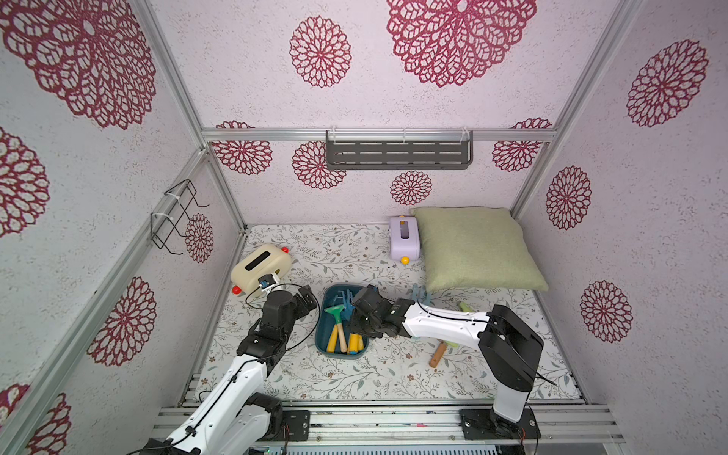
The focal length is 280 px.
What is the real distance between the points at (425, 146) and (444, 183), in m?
0.230
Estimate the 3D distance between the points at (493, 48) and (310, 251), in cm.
88.8
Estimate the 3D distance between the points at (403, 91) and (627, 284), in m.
0.813
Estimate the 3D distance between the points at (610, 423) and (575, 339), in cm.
23.2
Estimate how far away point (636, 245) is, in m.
0.701
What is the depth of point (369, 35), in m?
0.752
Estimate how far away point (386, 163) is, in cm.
95.2
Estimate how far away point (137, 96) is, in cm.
70.2
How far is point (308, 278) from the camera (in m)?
1.065
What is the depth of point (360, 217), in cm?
125.8
